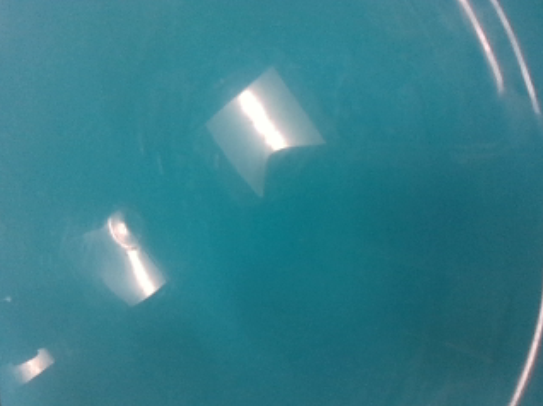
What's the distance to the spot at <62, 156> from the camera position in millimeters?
~114 millimetres

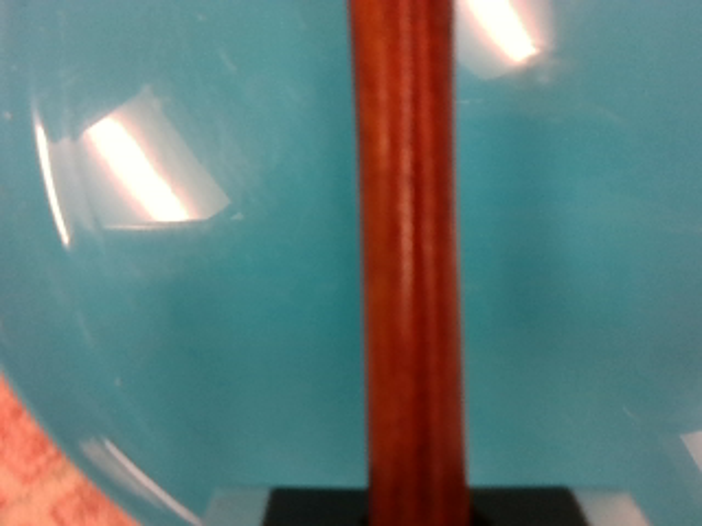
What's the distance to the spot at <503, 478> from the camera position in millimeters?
~107 millimetres

